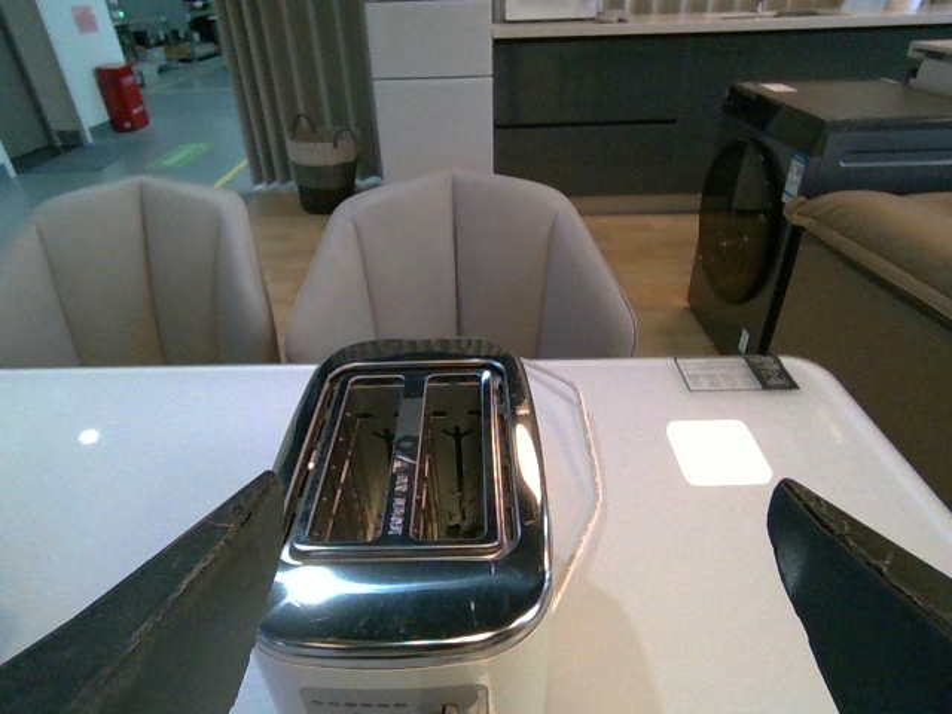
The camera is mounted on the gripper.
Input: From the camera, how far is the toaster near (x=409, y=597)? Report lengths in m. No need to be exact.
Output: Roughly 0.26 metres.
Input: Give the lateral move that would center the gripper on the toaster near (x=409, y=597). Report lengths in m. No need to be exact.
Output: 0.04 metres to the left.
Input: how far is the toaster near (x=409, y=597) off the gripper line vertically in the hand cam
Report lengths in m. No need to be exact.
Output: 0.15 metres down.
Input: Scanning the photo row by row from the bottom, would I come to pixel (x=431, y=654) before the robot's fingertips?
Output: Yes.
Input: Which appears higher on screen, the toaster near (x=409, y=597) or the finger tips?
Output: The finger tips.
